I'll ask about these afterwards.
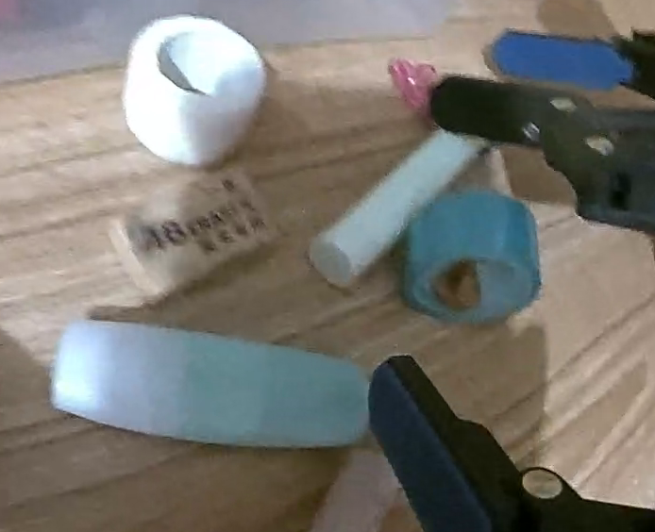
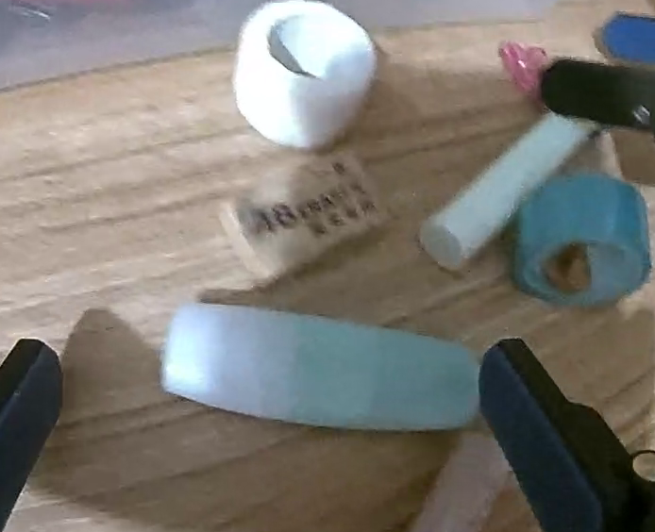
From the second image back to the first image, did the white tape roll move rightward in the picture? no
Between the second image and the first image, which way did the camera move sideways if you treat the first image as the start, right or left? left
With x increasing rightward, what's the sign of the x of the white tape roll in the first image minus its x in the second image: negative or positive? negative
